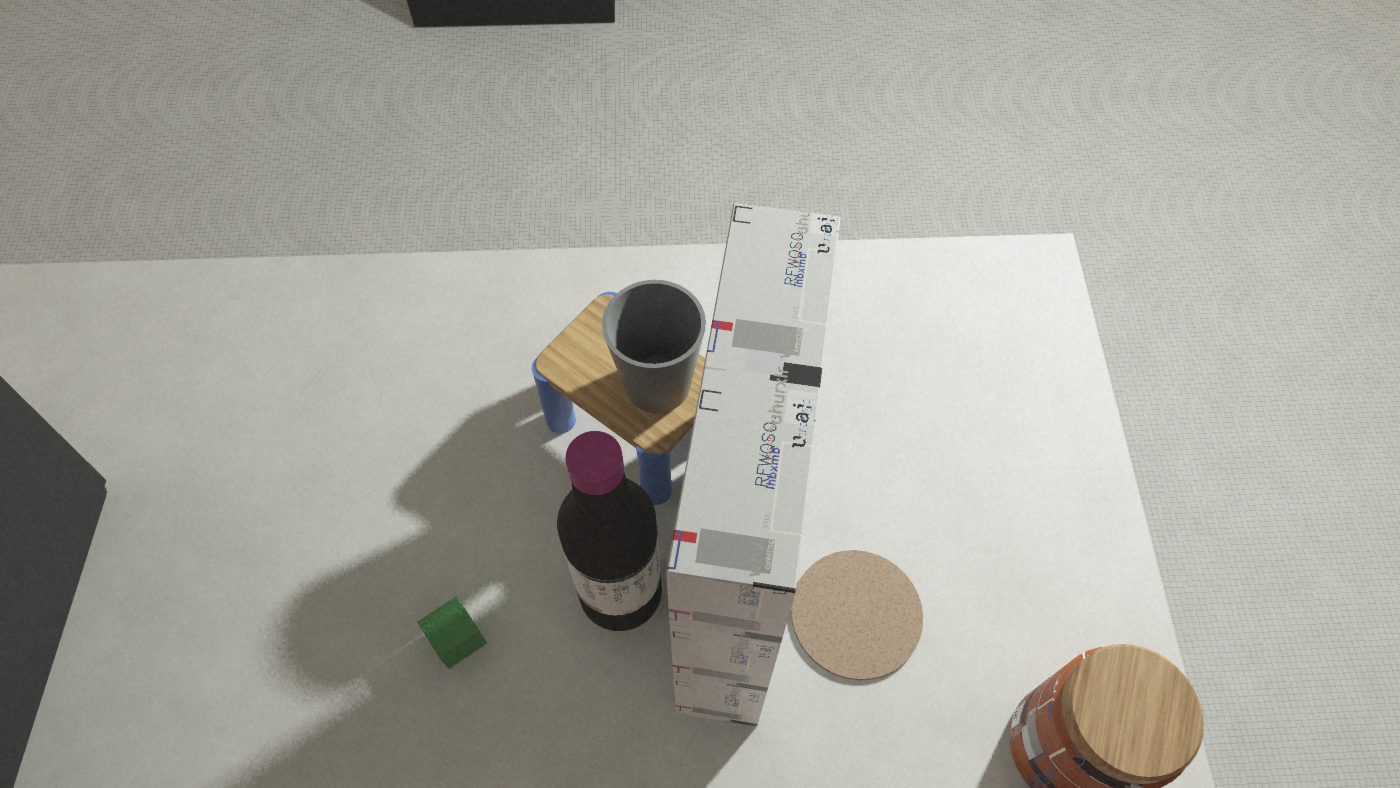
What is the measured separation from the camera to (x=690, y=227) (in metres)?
1.788

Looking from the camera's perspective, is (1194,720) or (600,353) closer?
(1194,720)

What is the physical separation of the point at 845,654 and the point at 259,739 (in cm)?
40.2

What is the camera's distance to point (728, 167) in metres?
1.851

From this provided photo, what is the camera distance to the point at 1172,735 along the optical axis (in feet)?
1.943

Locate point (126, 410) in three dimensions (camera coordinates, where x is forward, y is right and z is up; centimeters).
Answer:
(82.1, -44.9, -1.3)

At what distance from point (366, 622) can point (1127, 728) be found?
1.648 feet

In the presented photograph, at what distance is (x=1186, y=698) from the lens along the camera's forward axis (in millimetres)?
602

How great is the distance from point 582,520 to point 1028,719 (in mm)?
314

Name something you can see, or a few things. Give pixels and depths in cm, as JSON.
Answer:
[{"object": "cup", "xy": [655, 338], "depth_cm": 72.7}, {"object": "cube", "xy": [452, 632], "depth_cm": 70.9}]

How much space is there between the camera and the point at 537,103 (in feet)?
6.293

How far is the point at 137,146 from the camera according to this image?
1.864 m

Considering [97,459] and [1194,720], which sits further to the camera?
[97,459]

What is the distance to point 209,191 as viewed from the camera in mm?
1818

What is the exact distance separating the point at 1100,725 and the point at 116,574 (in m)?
0.672

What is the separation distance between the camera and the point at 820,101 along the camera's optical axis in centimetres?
192.5

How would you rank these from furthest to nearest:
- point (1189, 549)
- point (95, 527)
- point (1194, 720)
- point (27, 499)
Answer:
1. point (1189, 549)
2. point (95, 527)
3. point (27, 499)
4. point (1194, 720)

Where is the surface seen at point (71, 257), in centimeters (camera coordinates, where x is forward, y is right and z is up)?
(175.1, -105.0, 22.8)
